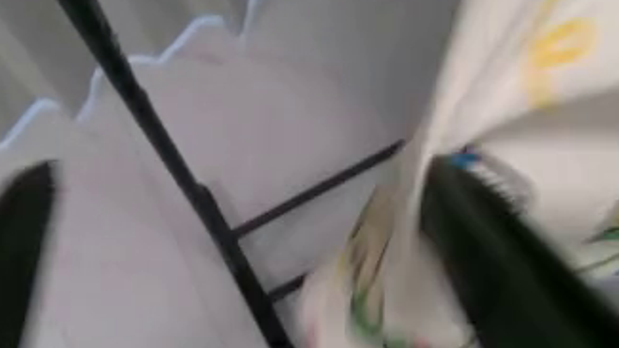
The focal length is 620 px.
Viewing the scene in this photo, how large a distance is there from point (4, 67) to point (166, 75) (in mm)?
358

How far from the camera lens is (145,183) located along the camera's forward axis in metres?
1.243

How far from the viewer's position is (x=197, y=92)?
1350mm

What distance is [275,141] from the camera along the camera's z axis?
1.259 m

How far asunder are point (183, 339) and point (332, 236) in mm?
320

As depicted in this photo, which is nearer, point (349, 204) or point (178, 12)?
point (349, 204)

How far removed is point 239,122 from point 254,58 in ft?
0.575

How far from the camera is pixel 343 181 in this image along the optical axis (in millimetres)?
1186

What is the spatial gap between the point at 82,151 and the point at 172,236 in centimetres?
31.9

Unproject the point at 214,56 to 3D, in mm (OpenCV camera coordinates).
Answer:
(-217, -266, 1398)

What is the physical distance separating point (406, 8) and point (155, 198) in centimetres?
67.6

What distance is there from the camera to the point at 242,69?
137.0 centimetres

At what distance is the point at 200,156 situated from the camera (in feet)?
4.137

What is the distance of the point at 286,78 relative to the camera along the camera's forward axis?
4.393 feet

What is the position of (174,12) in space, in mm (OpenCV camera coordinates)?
(-306, -367, 1383)

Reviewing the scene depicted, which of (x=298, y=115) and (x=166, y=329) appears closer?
(x=166, y=329)

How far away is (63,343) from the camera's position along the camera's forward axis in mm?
1070

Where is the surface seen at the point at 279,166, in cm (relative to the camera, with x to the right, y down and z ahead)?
(-6.3, -1.3, 122.4)

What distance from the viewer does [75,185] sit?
1256 mm

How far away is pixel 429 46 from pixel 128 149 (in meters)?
0.658

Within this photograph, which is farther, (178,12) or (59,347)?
(178,12)
